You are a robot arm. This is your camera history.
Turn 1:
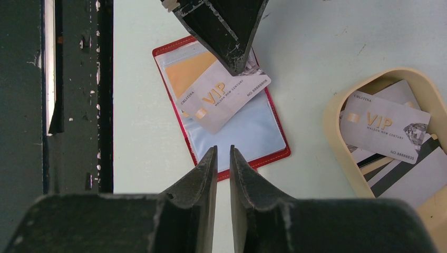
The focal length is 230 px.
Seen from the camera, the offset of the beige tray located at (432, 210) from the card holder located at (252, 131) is 20.2 cm to the right, 8.9 cm down and 0.3 cm forward.
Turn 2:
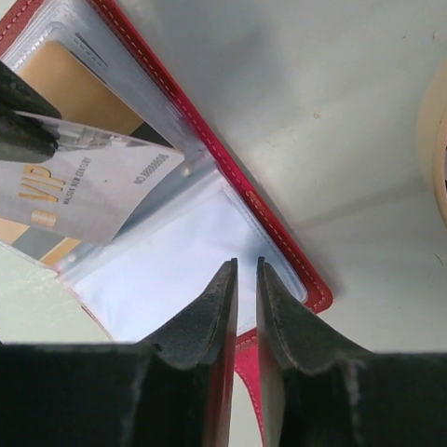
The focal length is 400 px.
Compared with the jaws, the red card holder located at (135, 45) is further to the left in the image.
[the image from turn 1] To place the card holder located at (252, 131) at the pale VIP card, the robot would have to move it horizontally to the right in the image.
